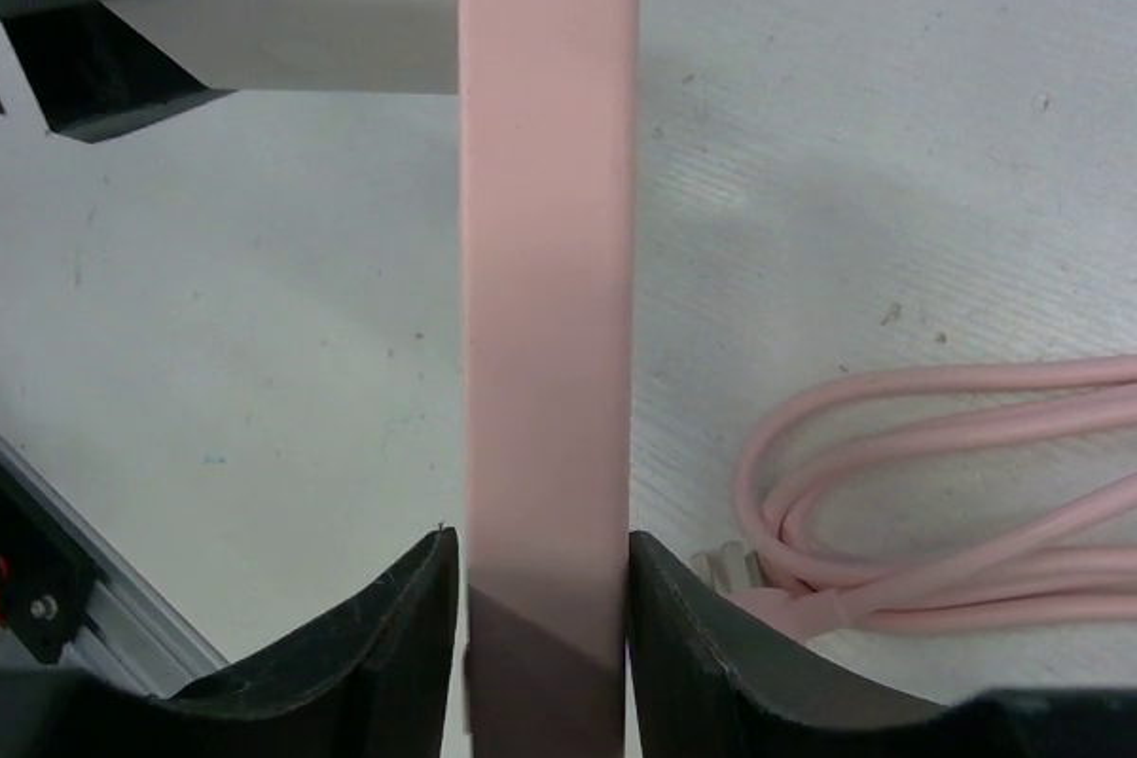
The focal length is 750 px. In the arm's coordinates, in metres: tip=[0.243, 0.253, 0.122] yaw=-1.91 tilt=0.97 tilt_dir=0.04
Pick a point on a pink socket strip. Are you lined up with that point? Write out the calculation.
Pink socket strip: at (546, 372)
Going straight down, the gripper lands at: (538, 548)
Gap right in the image ≈ 0.014 m
Gap up in the image ≈ 0.032 m
Image right, in the arm's axes = (cos(yaw), sin(yaw)) = (cos(-1.91), sin(-1.91)) = (-0.333, -0.943)
Image up, in the arm's axes = (-sin(yaw), cos(yaw)) = (0.943, -0.333)
Move = gap right × image right + gap up × image up = 0.014 × (-0.333, -0.943) + 0.032 × (0.943, -0.333) = (0.026, -0.024) m
Goal = tip + move = (0.243, 0.253) + (0.026, -0.024) = (0.269, 0.229) m
Length of the move = √(0.026² + (-0.024)²) = 0.035 m
Lined up (within 0.02 m)? 0.035 ≥ 0.02, so no
